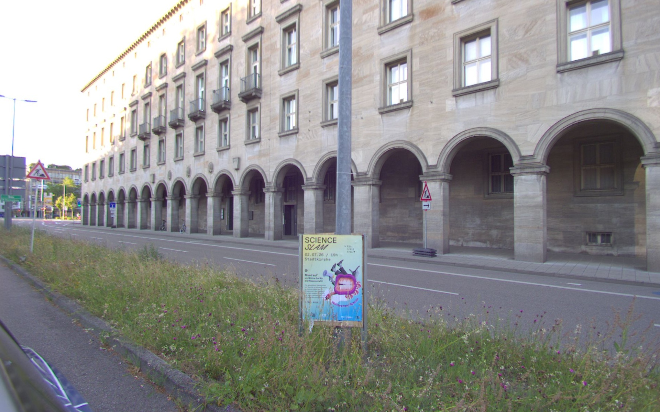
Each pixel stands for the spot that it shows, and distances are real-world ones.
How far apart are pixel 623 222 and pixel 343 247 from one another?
11516 mm

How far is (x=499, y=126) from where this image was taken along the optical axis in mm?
12990

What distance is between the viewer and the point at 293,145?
2061cm

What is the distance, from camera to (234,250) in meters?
17.1

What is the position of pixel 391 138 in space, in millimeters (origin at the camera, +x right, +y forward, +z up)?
(3098, 16106, 3015)

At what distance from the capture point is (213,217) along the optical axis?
87.4 feet

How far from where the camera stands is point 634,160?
13015mm

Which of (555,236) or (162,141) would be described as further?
(162,141)

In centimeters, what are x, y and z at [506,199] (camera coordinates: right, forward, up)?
(844, 1591, 22)

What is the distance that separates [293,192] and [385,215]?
27.4 ft

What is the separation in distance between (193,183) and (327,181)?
1239 centimetres

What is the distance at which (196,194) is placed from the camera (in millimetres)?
29389

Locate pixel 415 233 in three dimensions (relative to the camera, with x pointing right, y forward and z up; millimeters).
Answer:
(4987, 18869, -1518)

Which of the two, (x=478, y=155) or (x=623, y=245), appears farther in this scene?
(x=478, y=155)

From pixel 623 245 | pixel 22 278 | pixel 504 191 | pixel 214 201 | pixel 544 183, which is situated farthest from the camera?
pixel 214 201

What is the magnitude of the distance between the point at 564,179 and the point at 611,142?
208 centimetres

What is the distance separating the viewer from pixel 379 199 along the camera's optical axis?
1722 centimetres

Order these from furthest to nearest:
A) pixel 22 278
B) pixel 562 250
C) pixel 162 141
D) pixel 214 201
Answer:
pixel 162 141 → pixel 214 201 → pixel 562 250 → pixel 22 278

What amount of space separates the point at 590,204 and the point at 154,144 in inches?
1372

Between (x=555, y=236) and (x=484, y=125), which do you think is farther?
(x=555, y=236)

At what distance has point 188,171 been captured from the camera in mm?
29155

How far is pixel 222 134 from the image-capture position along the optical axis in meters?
26.4

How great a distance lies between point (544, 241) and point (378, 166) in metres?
7.72
